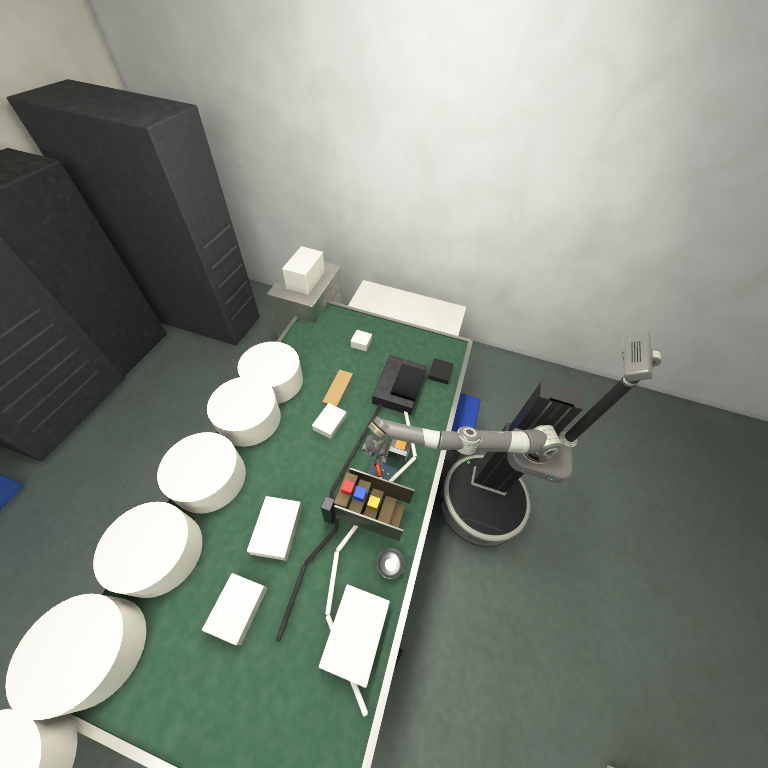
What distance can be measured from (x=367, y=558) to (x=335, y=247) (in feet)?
8.883

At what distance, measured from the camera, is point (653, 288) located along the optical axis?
266.7 centimetres

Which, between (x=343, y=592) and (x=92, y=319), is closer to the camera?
(x=343, y=592)

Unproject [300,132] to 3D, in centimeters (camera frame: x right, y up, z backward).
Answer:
(-62.8, 189.1, -261.2)

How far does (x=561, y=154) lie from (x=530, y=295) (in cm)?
108.2

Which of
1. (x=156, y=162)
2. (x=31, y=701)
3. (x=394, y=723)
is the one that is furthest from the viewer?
(x=156, y=162)

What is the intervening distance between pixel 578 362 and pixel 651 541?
1.627 m

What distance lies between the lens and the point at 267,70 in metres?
2.375

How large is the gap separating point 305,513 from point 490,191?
2477 mm

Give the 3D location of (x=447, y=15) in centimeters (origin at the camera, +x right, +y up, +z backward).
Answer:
(34.9, 202.7, -191.1)

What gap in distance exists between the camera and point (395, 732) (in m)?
1.860

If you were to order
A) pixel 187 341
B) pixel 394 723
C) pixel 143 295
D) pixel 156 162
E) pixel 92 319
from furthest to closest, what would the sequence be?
pixel 187 341 → pixel 143 295 → pixel 92 319 → pixel 156 162 → pixel 394 723

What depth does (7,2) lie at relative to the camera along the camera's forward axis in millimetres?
2049

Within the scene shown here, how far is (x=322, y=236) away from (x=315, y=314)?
3.601ft

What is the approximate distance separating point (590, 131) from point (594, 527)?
2.644 m

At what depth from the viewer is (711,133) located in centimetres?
193.6

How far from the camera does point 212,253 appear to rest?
2.710 meters

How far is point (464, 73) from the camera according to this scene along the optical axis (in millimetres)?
2070

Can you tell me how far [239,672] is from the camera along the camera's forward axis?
1404 millimetres

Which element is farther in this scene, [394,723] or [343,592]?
[394,723]

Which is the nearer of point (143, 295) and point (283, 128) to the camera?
point (283, 128)

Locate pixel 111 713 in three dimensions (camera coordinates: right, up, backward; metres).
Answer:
(-1.029, -1.244, -1.311)

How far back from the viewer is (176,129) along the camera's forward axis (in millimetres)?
2115
